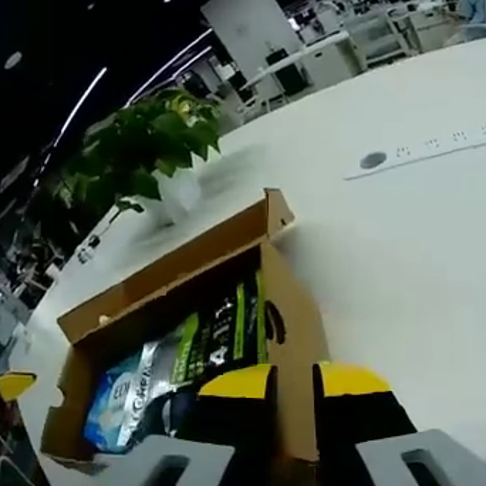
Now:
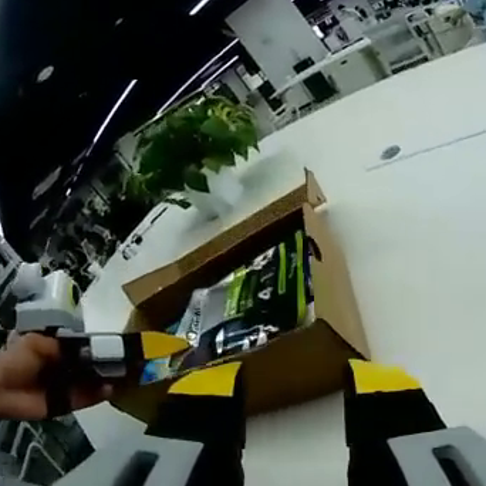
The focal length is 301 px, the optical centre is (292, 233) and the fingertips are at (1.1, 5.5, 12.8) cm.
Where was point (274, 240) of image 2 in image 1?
[231, 281]
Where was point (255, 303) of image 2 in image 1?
[206, 368]
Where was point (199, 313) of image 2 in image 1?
[148, 373]
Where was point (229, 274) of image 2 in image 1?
[180, 325]
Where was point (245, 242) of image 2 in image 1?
[196, 279]
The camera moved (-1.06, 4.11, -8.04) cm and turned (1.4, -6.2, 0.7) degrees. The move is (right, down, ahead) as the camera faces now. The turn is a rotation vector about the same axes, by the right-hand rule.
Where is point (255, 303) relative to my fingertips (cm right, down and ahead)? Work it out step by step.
Match in image 1: (206, 368)
Lens distortion: too large to triangulate
Estimated depth ≈ 26.1 cm
Right of the camera ≈ -3.3 cm
Down from the camera ≈ 6.2 cm
Offset = (right, down, depth) − fingertips = (-3.3, 6.2, 26.1) − (1.1, 5.5, 12.8) = (-4.4, 0.7, 13.3) cm
Between the fingers? no
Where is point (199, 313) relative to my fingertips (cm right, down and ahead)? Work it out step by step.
Match in image 1: (148, 373)
Lens distortion: too large to triangulate
Estimated depth ≈ 30.9 cm
Right of the camera ≈ -10.1 cm
Down from the camera ≈ 8.7 cm
Offset = (right, down, depth) − fingertips = (-10.1, 8.7, 30.9) − (1.1, 5.5, 12.8) = (-11.2, 3.2, 18.1) cm
Between the fingers? no
